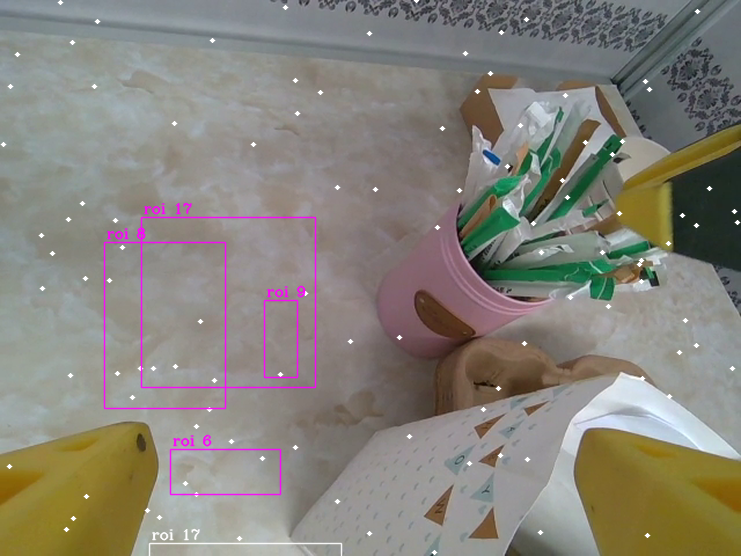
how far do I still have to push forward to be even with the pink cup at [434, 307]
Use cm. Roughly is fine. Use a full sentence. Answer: The axial distance from the jaws to the pink cup at [434, 307] is 25 centimeters.
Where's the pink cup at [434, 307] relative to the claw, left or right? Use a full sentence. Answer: The pink cup at [434, 307] lies to the gripper's right.
